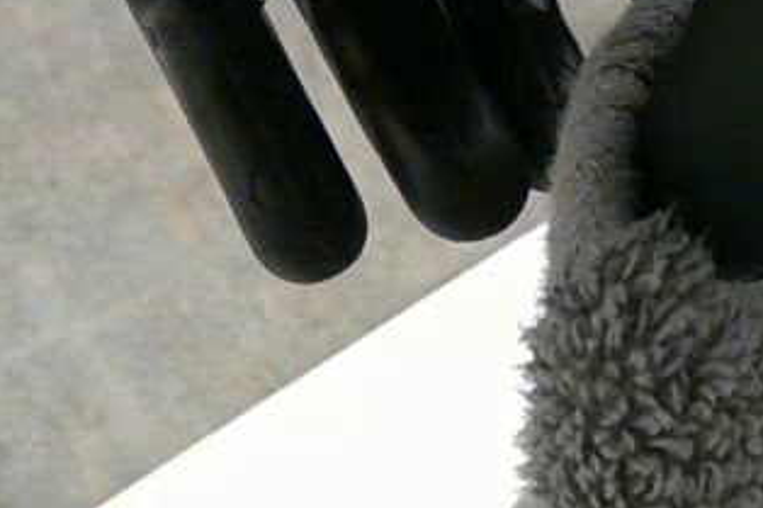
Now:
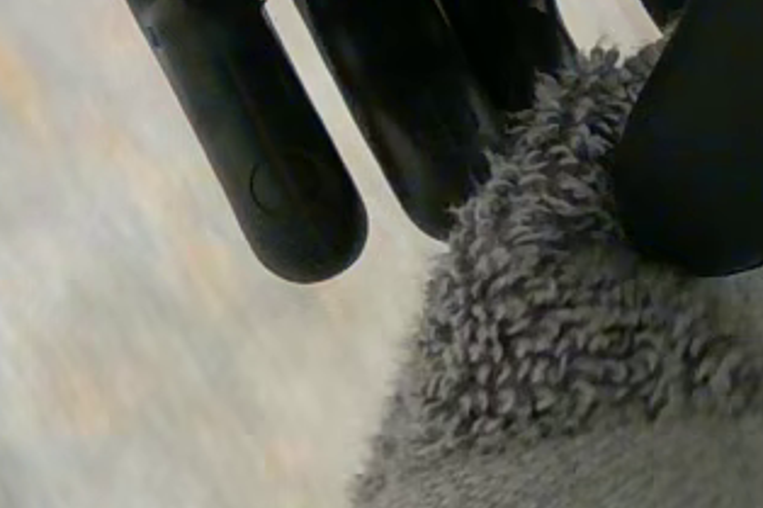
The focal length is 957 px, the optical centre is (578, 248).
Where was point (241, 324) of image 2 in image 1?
out of view
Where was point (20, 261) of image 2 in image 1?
out of view
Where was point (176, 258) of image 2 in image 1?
out of view
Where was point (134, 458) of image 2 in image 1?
out of view
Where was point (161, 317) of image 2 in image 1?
out of view
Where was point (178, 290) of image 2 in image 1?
out of view
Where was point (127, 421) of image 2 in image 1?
out of view
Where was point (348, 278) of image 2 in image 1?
out of view
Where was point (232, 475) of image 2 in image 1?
out of view
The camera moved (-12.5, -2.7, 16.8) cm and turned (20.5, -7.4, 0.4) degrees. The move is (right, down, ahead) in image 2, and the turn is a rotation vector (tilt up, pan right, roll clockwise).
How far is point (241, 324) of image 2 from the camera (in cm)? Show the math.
In image 1: out of view, so can't triangulate
Depth by eye: about 53.3 cm
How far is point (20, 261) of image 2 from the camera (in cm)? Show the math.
In image 1: out of view, so can't triangulate
Depth by eye: about 52.4 cm
